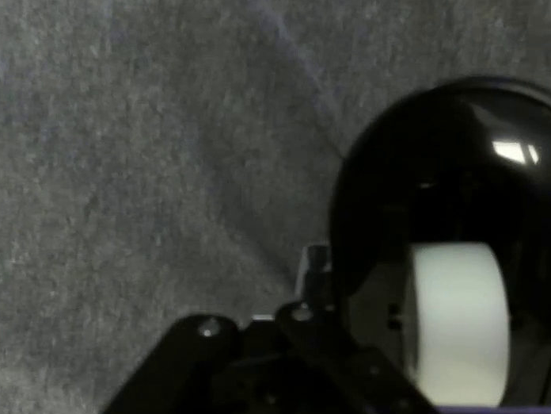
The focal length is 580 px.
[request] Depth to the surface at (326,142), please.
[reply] 194 millimetres
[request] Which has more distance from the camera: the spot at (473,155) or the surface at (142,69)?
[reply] the surface at (142,69)
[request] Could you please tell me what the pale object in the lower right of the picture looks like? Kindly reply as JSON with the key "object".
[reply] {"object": "white roll or short cylinder"}
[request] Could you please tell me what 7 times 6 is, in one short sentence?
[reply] Seven times six is 42.
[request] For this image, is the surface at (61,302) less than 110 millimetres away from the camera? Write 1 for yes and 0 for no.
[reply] 0
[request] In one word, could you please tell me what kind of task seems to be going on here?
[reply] Manipulation
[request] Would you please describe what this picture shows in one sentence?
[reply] A dark gripper reaches in from the bottom edge over a grey fabric-like surface, beside a glossy black rounded object with a white roll-like piece in it.
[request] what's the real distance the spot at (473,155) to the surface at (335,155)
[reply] 64 millimetres
